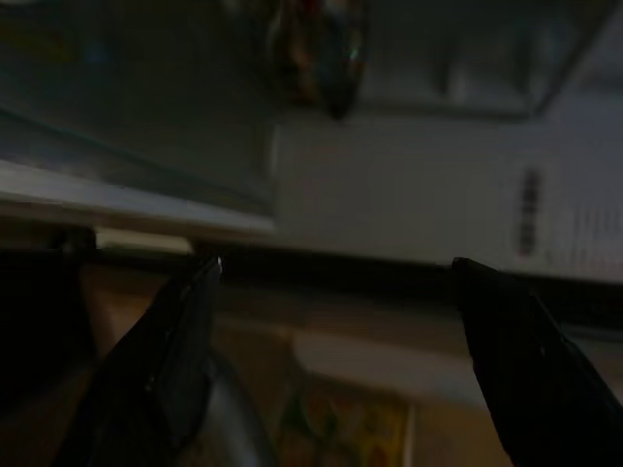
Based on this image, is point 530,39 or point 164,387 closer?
point 164,387

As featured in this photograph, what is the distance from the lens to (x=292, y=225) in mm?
365

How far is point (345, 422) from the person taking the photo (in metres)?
0.314

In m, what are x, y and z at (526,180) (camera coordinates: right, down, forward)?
(0.164, -0.040, 0.306)

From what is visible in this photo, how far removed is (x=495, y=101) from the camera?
0.315 meters

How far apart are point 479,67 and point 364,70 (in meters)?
0.090

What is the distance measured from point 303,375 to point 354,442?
0.219 feet

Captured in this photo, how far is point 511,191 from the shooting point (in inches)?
12.14

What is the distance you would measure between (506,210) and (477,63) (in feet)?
0.388

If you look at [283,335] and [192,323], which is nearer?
[192,323]

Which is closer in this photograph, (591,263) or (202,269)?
(202,269)

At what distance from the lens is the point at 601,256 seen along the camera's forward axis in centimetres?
28.8

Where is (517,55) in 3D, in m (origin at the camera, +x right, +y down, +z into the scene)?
(0.152, -0.133, 0.296)

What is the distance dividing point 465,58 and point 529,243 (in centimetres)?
15.4

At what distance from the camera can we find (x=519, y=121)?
12.20 inches

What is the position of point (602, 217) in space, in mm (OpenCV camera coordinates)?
(211, -11, 289)

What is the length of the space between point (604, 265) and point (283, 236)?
255 millimetres

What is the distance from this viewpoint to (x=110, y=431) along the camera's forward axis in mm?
61

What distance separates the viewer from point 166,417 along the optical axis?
0.070m

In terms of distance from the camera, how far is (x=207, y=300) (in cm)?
9.2
